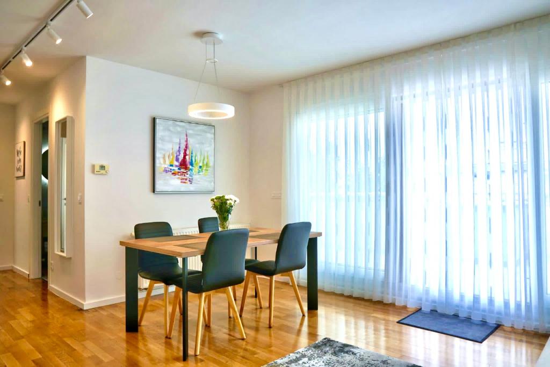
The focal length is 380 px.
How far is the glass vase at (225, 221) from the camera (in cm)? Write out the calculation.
Edge pixels: (224, 214), (224, 230)
Actual size ≈ 15.0 cm
Apparent size = 230 - 214 = 16 px
Distance = focal length × actual size / apparent size = 380 × 15.0 / 16 = 356.2 cm
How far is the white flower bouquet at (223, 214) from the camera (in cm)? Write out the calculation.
Edge pixels: (224, 194), (224, 230)
Actual size ≈ 33.6 cm
Apparent size = 230 - 194 = 36 px
Distance = focal length × actual size / apparent size = 380 × 33.6 / 36 = 354.7 cm
